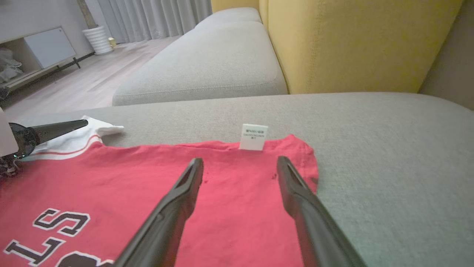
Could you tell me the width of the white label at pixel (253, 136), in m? 0.027 m
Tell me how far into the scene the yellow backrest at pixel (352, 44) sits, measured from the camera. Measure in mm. 376 mm
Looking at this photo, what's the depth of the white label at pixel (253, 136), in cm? 19.0 cm
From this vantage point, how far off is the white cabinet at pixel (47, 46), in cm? 187.4 cm
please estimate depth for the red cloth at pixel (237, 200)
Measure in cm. 17.6 cm
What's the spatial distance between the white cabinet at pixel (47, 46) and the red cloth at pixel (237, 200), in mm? 2925 mm
